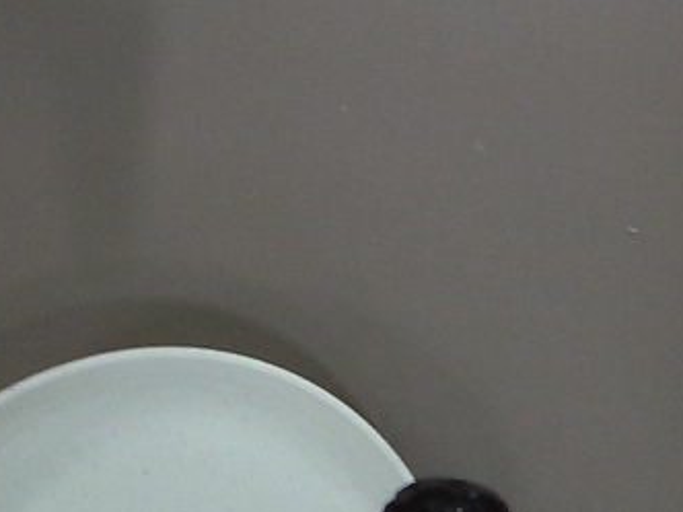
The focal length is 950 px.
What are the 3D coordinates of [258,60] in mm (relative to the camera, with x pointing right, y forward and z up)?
(-31, 345, 72)

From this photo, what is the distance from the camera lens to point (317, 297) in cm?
35.1

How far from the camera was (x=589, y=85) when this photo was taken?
1.178 ft

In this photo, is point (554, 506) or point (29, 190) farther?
point (554, 506)

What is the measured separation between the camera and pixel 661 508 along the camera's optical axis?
36.9cm

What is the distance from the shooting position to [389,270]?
35.4cm

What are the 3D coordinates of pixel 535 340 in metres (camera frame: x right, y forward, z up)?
(0.073, 0.361, -0.031)

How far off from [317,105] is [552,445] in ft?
0.506

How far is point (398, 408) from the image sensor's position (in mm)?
356

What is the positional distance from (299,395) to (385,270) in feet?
0.190

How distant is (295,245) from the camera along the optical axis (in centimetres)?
35.0

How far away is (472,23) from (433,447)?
159 millimetres

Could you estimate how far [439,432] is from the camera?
35.8 centimetres

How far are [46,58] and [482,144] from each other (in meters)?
0.162

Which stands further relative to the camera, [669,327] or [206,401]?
[669,327]

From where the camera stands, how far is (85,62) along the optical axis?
339 mm

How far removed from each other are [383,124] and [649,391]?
0.472 ft

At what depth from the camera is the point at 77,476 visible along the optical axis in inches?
13.41

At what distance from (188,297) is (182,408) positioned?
0.127ft

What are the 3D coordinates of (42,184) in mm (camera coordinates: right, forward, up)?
(-106, 339, 26)
